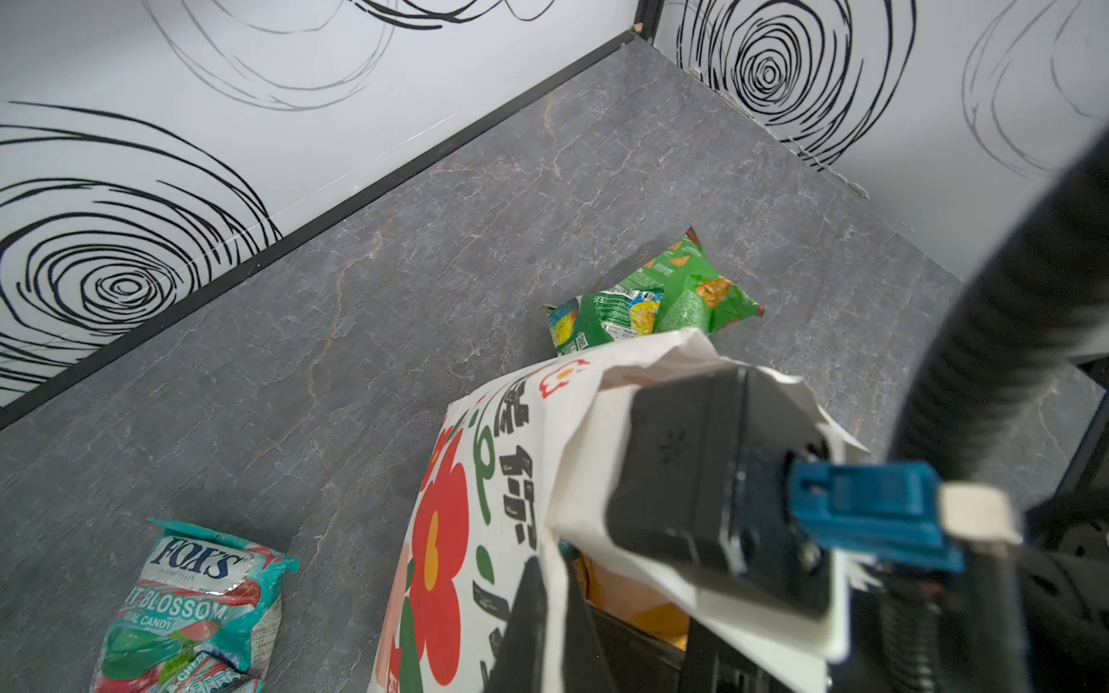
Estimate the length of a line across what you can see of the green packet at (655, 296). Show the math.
True size ≈ 17.3 cm
Edges: (551, 333), (719, 274)
Size in the image = sqrt((719 - 551)^2 + (333 - 274)^2) = 178 px
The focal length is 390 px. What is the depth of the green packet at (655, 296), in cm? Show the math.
Depth = focal length * true size / size in the image = 390 * 17.3 / 178 = 37.9 cm
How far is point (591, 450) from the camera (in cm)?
8.3
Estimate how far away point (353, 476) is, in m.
0.35
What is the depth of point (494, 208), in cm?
46.9
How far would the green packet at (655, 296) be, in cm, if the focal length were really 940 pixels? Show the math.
Depth = focal length * true size / size in the image = 940 * 17.3 / 178 = 91.4 cm
